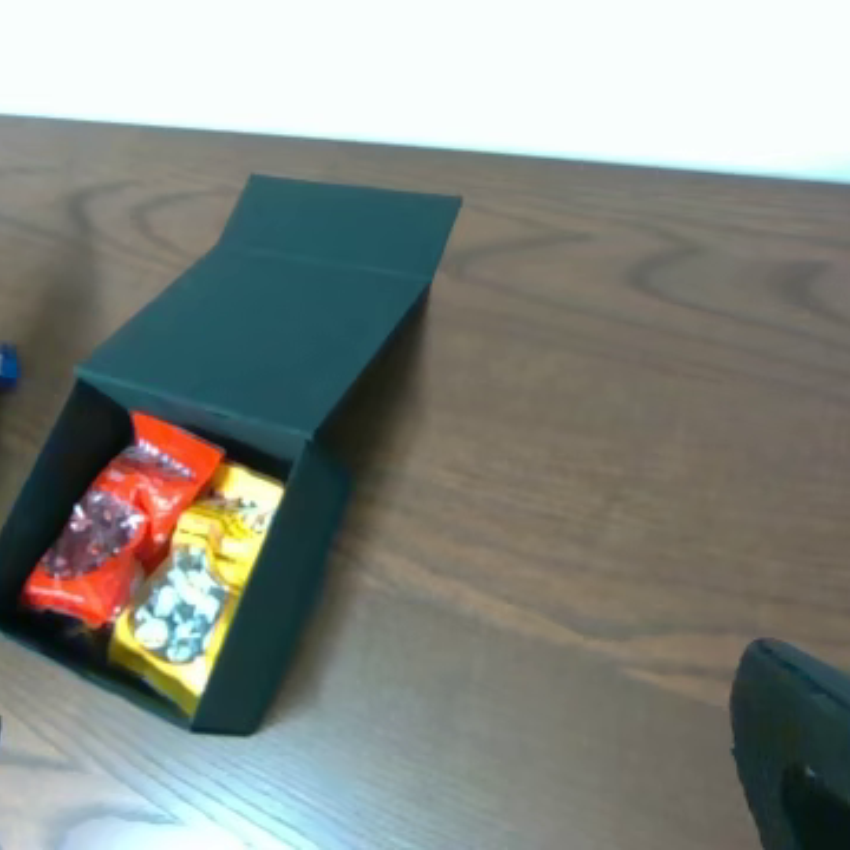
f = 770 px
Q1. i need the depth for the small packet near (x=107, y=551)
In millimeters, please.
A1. approx. 502 mm

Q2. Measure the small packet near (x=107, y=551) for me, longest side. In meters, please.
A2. approx. 0.141 m

